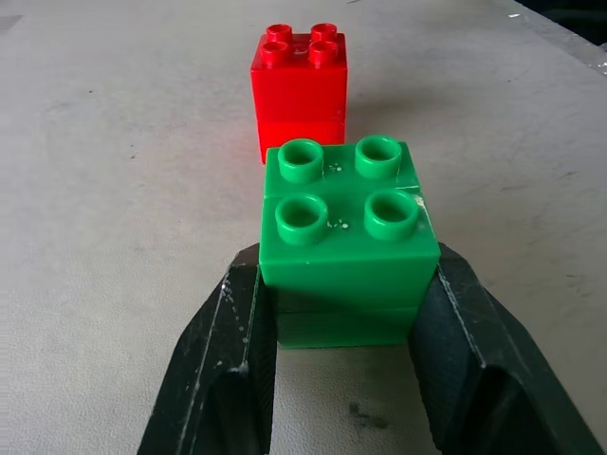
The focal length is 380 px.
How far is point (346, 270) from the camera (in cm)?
7.1
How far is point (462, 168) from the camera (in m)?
0.135
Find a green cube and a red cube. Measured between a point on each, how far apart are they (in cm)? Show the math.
Green cube: pixel (345, 243), depth ≈ 7.1 cm
Red cube: pixel (299, 80), depth ≈ 11.4 cm
Gap in the image plane ≈ 4.9 cm
Depth gap = 11.4 − 7.1 = 4.3 cm
Distance = √(gap in the image plane² + depth gap²) = √(4.9² + 4.3²) = 6.5 cm
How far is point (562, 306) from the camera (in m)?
0.092
